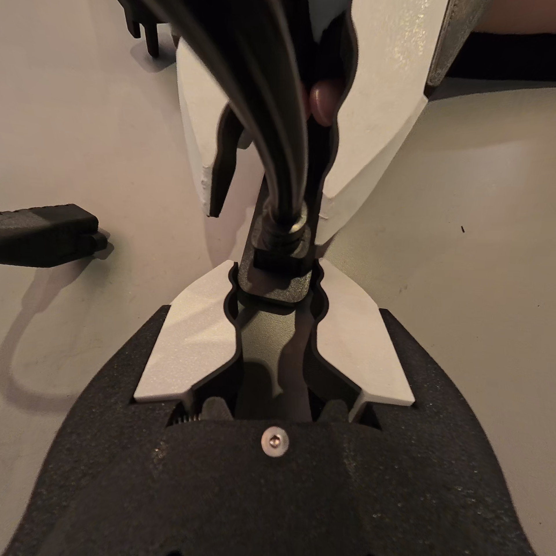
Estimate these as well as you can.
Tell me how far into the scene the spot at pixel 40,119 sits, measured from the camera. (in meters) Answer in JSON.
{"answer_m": 0.170}

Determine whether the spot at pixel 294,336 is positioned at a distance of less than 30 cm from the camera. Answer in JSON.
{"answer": true}

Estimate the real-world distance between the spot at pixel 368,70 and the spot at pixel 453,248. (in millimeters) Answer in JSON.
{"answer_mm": 127}

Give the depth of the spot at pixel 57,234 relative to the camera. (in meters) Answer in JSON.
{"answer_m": 0.121}

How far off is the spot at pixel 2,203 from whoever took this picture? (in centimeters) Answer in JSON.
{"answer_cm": 15.5}

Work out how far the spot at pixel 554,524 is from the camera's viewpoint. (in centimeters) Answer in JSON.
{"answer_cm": 11.8}

